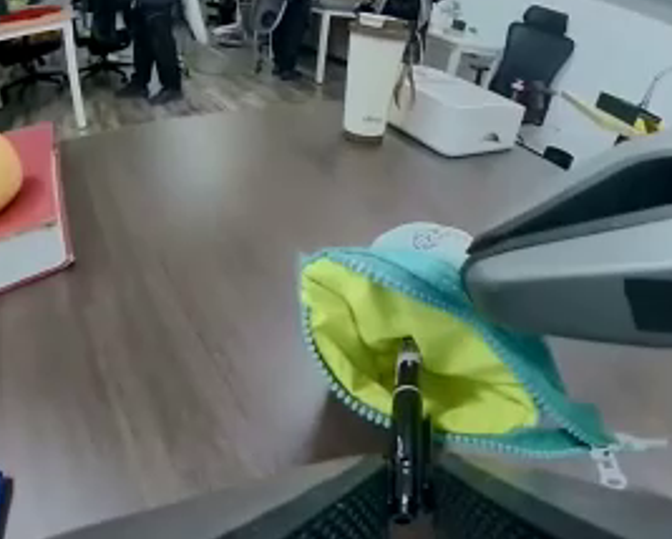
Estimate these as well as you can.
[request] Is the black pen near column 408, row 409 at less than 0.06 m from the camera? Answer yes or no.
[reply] no
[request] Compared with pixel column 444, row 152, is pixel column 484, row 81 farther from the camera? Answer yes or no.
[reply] yes
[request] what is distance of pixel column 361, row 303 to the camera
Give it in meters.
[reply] 0.148
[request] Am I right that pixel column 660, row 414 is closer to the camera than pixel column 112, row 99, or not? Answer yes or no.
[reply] yes
